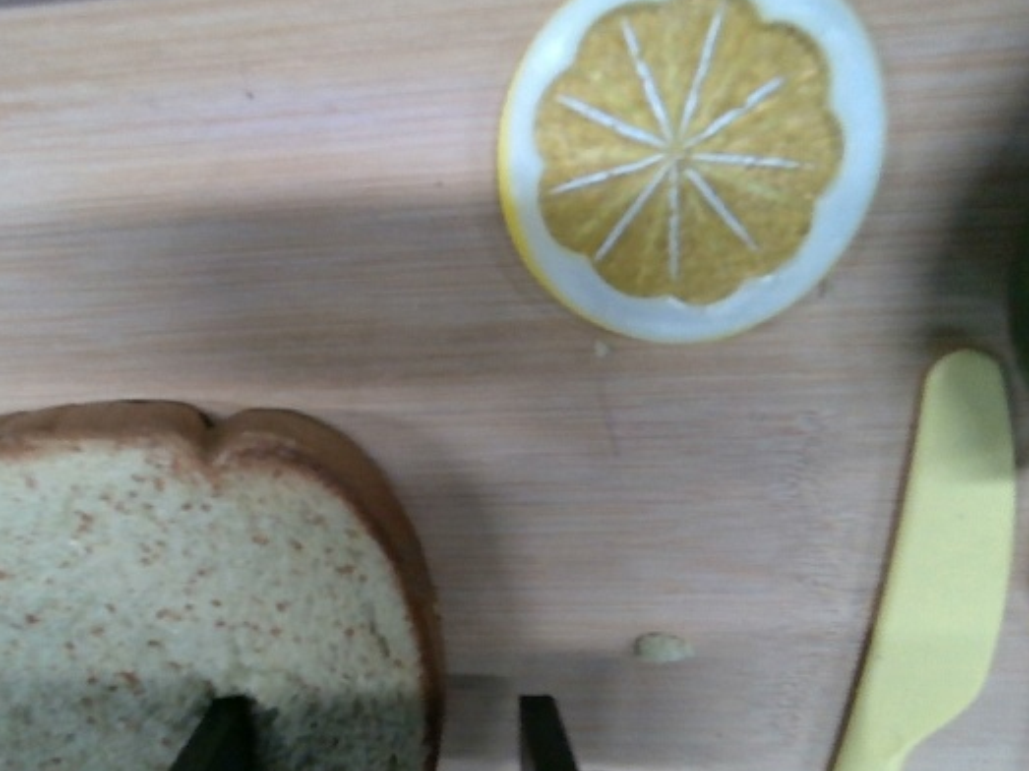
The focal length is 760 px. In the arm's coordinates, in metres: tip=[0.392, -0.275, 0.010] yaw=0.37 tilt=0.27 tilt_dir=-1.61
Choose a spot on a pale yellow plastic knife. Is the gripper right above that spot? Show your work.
Pale yellow plastic knife: pixel (933, 640)
Where the gripper would land: (386, 728)
Offset right in the picture ~ 0.106 m
Offset up in the picture ~ 0.028 m
Picture right, in the arm's axes = (cos(yaw), sin(yaw)) = (cos(0.37), sin(0.37)) = (0.932, 0.362)
Picture up, in the arm's axes = (-sin(yaw), cos(yaw)) = (-0.362, 0.932)
Move = offset right * picture right + offset up * picture up = 0.106 * (0.932, 0.362) + 0.028 * (-0.362, 0.932) = (0.089, 0.064) m
New position = tip + move = (0.392, -0.275) + (0.089, 0.064) = (0.481, -0.211) m
Length of the move = sqrt(0.089**2 + 0.064**2) = 0.110 m
Lined up (within 0.02 m)? 0.110 >= 0.02, so no
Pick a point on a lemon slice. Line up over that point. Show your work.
Lemon slice: pixel (693, 134)
Where the gripper would land: (386, 728)
Offset right in the picture ~ 0.053 m
Offset up in the picture ~ 0.118 m
Picture right, in the arm's axes = (cos(yaw), sin(yaw)) = (cos(0.37), sin(0.37)) = (0.932, 0.362)
Picture up, in the arm's axes = (-sin(yaw), cos(yaw)) = (-0.362, 0.932)
Move = offset right * picture right + offset up * picture up = 0.053 * (0.932, 0.362) + 0.118 * (-0.362, 0.932) = (0.007, 0.129) m
New position = tip + move = (0.392, -0.275) + (0.007, 0.129) = (0.399, -0.146) m
Length of the move = sqrt(0.007**2 + 0.129**2) = 0.129 m
Lined up to begin with (within 0.02 m)? 0.129 >= 0.02, so no
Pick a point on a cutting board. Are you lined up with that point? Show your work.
Cutting board: pixel (211, 197)
Where the gripper would land: (386, 728)
Offset right in the picture ~ -0.026 m
Offset up in the picture ~ 0.109 m
Picture right, in the arm's axes = (cos(yaw), sin(yaw)) = (cos(0.37), sin(0.37)) = (0.932, 0.362)
Picture up, in the arm's axes = (-sin(yaw), cos(yaw)) = (-0.362, 0.932)
Move = offset right * picture right + offset up * picture up = -0.026 * (0.932, 0.362) + 0.109 * (-0.362, 0.932) = (-0.064, 0.092) m
New position = tip + move = (0.392, -0.275) + (-0.064, 0.092) = (0.328, -0.183) m
Length of the move = sqrt((-0.064)**2 + 0.092**2) = 0.112 m
Lined up (within 0.02 m)? 0.112 >= 0.02, so no
